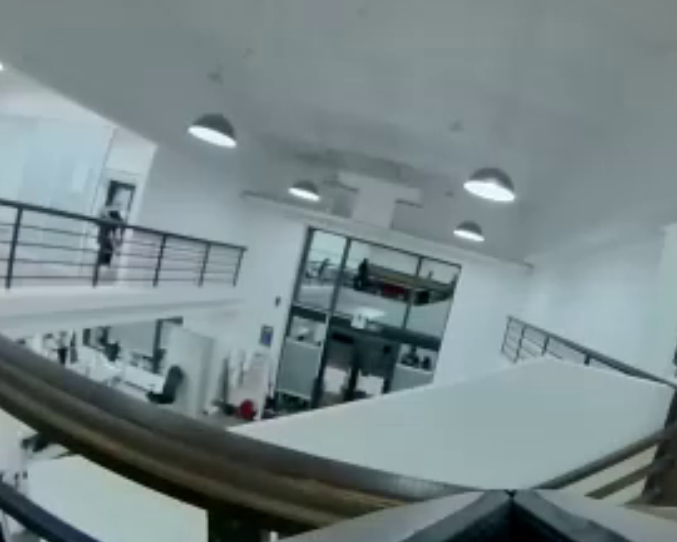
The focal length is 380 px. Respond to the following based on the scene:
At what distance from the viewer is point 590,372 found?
1.645 metres

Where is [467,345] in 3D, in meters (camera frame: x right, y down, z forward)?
(2.619, 1.560, 7.588)

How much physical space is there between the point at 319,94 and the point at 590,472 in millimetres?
5748

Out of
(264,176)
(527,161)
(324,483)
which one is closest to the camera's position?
(324,483)

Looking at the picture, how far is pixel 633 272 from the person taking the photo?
283.3 cm

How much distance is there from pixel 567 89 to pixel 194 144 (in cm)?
568.3

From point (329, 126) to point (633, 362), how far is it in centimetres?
584.7

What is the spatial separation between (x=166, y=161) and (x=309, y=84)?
2.501 m

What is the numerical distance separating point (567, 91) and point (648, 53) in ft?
3.425

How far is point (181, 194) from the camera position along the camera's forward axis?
6.797 metres

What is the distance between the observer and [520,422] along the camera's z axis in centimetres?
172.4

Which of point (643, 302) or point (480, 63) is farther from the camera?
point (480, 63)

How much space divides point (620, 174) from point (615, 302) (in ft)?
4.338

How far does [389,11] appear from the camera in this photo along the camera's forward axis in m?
3.547

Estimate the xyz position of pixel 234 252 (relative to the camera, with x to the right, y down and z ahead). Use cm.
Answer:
(-221.9, -40.4, 869.2)

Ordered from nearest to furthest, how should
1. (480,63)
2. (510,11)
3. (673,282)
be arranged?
1. (673,282)
2. (510,11)
3. (480,63)

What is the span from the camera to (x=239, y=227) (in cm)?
866.0

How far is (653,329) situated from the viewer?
2316 millimetres

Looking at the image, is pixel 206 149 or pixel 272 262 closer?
pixel 206 149

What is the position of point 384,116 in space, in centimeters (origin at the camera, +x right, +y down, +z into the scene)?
(57.7, -229.5, 561.9)

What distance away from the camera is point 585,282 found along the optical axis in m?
4.012

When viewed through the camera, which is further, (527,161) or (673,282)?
(527,161)

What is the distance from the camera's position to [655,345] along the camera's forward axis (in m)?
2.290
